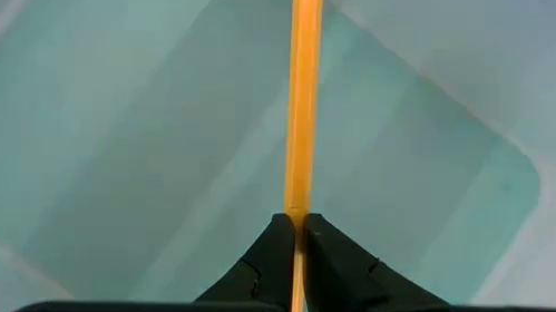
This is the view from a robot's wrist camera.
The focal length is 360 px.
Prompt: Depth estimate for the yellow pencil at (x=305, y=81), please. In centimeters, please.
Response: Estimated at 9.9 cm.

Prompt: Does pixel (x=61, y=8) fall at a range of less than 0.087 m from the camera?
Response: nope

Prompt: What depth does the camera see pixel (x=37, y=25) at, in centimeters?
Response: About 13.3 cm.

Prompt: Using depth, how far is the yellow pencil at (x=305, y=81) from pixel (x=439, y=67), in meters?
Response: They're about 0.087 m apart.

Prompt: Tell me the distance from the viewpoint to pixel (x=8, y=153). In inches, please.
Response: 5.1 in or so.

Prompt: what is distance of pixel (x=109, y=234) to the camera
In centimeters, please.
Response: 13.5 cm, roughly.

